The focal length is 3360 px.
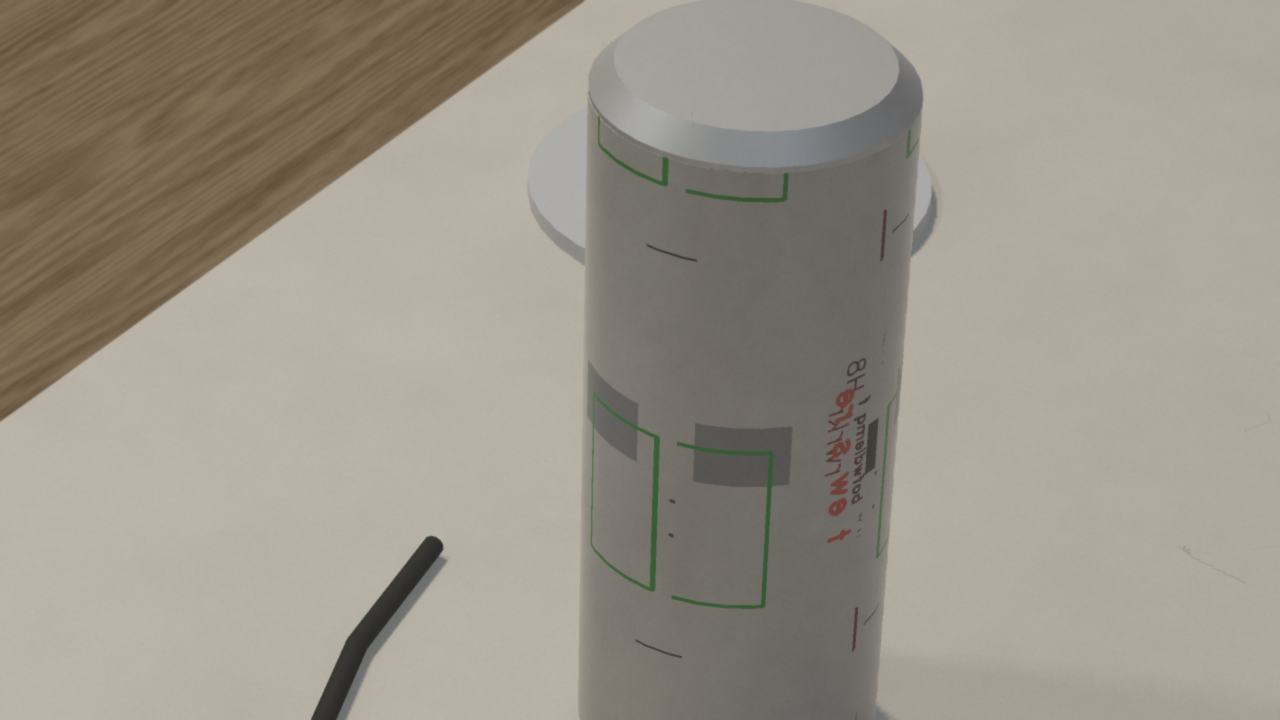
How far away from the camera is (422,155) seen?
0.772 m

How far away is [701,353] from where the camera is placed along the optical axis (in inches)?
20.80

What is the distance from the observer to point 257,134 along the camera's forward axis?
2176 millimetres

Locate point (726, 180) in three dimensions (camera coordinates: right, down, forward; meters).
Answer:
(0.013, -0.027, 0.510)

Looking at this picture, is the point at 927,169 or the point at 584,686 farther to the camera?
the point at 927,169

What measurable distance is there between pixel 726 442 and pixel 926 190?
0.230m

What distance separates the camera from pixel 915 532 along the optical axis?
2.140ft

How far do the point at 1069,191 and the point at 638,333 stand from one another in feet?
0.832

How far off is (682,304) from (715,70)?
0.122 ft

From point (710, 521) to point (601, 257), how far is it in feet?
0.155

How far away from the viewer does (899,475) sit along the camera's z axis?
66.8 centimetres

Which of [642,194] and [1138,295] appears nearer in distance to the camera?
[642,194]

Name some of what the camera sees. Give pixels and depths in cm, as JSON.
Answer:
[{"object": "can", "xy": [742, 361], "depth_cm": 52.8}]

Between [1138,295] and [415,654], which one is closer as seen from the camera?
[415,654]

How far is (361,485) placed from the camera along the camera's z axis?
66.1cm

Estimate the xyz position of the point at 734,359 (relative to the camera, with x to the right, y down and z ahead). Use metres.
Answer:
(0.015, 0.000, 0.528)

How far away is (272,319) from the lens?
28.01 inches

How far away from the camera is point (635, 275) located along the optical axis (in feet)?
1.731
